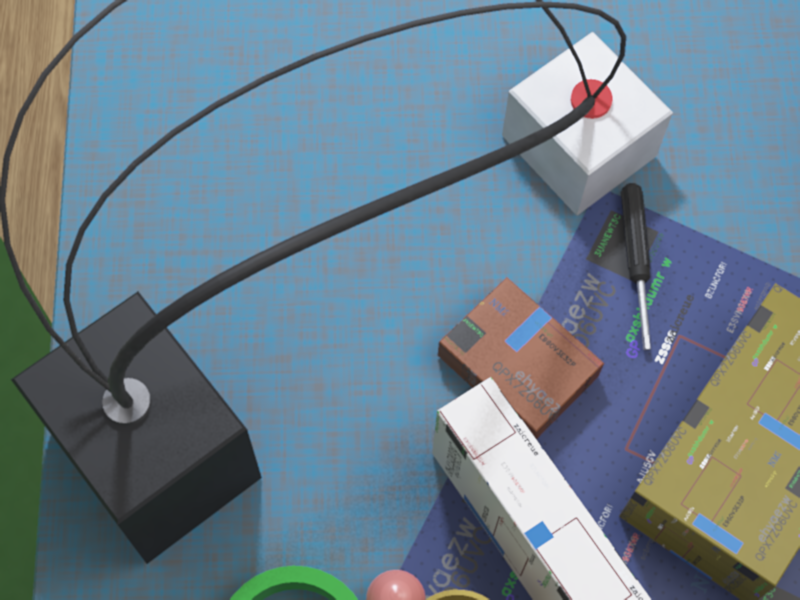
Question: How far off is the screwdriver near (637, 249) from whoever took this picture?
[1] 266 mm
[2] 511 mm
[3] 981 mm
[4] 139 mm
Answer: 3

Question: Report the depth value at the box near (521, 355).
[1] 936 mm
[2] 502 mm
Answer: 1

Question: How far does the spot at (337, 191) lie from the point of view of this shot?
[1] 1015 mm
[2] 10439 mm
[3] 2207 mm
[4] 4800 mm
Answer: 1

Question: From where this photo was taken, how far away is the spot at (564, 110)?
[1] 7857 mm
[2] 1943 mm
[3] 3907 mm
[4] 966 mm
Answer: 4

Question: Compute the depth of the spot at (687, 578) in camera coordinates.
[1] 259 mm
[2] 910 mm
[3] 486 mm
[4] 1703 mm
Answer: 2

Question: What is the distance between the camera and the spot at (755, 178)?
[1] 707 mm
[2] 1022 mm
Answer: 2

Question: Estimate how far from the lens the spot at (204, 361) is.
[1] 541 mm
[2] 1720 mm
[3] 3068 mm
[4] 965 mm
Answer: 4

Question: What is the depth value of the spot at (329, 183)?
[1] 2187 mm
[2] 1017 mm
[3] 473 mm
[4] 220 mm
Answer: 2

